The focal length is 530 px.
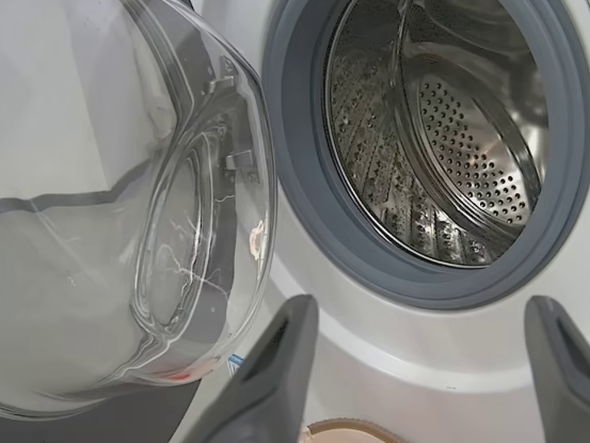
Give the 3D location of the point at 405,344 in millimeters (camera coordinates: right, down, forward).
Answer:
(109, 124, 516)

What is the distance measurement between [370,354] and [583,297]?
0.791ft

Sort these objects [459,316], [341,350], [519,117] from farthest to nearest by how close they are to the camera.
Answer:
[519,117] > [341,350] > [459,316]

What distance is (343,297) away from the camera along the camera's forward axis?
1.838 feet

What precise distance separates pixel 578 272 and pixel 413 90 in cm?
45.4

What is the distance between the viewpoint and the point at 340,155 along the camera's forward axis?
60.3 centimetres

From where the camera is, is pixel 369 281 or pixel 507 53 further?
pixel 507 53

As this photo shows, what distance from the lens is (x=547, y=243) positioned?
36.8cm

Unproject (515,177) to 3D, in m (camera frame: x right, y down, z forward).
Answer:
(0.310, -0.063, 0.705)

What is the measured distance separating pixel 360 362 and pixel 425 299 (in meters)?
0.11

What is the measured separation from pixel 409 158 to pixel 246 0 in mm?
354

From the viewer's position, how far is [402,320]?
1.676ft

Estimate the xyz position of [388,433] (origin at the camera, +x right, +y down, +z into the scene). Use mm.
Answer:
(96, 225, 543)

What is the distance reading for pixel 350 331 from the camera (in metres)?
0.57

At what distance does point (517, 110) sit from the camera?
676mm

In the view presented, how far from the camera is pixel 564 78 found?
1.046ft

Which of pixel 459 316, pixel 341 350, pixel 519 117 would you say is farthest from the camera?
pixel 519 117

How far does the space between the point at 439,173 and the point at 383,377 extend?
1.157 feet

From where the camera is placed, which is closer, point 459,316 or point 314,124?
point 459,316

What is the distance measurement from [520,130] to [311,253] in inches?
13.76

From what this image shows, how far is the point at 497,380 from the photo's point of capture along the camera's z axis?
1.420ft

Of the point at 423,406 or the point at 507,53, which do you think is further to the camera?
the point at 507,53

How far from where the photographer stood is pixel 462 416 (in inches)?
18.31
